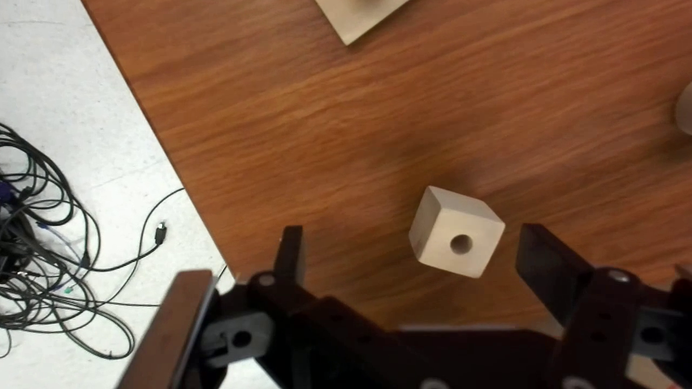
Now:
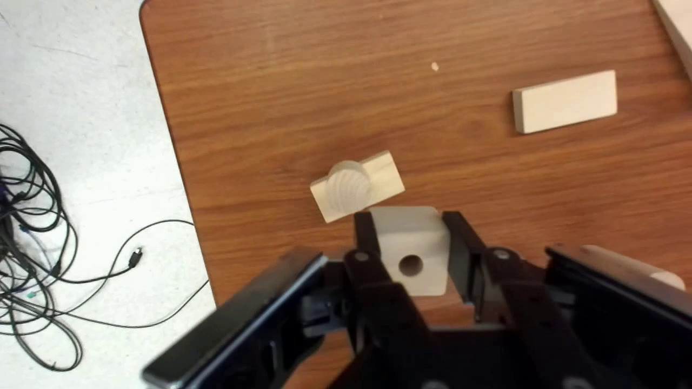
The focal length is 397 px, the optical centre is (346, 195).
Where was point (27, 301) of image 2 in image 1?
[66, 297]
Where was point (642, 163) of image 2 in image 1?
out of view
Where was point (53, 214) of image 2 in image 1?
[66, 204]
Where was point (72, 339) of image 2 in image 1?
[120, 326]
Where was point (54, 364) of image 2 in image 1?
[110, 353]
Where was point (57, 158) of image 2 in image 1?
[53, 144]
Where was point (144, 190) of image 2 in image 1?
[151, 160]
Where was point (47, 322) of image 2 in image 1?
[92, 314]
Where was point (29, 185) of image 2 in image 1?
[33, 178]
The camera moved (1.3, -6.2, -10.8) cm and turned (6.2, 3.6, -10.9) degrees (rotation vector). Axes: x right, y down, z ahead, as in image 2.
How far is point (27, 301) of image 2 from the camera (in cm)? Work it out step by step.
Match in image 1: (66, 297)
Lens distortion: small
With the camera's turn undone = (66, 297) rotated by (-6.2, -3.6, 10.9) degrees = (-2, 288)
Shift in x = -2 - 27 = -29 px
Pixels from centre = -2 - 346 = -348 px
Depth = (focal length × move right - pixels from centre × move ahead) / shift = (397 × 1.3 - (-348) × (-10.8)) / (-29) = (516.1 - 3758.4) / (-29) = -3242.3 / (-29) = 111.8 cm
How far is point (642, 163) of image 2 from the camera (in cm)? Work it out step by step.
Match in image 1: out of view, so can't triangulate
Depth by eye ≈ 27.4 cm
